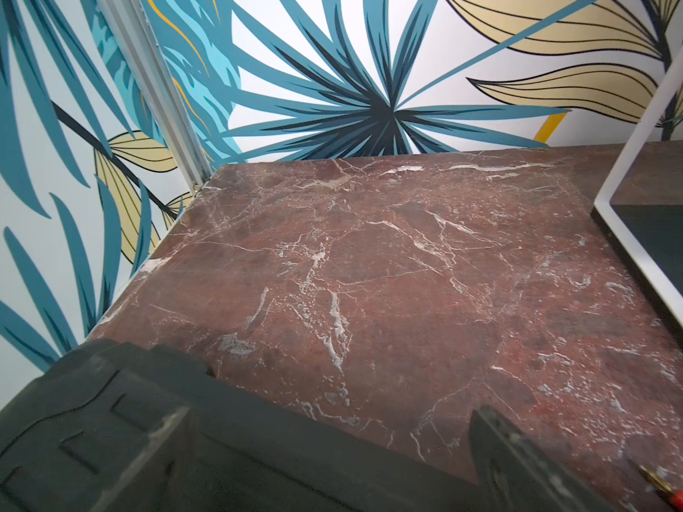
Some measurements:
Please report the distance between the lens and pixel [243, 265]. A rough figure will do. Its depth is about 291 millimetres.
Please report the distance between the lens and pixel [113, 71]. A rough figure will do. Its depth is about 340 millimetres.
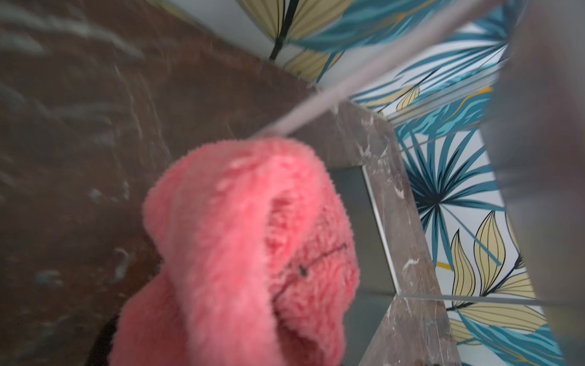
Please report the distance between the lens and pixel [393, 142]. A rough figure will do. Its depth is about 593 millimetres.
Please report the distance between the lens and pixel [171, 45]. A rough figure will do. Its depth is about 162 millimetres.
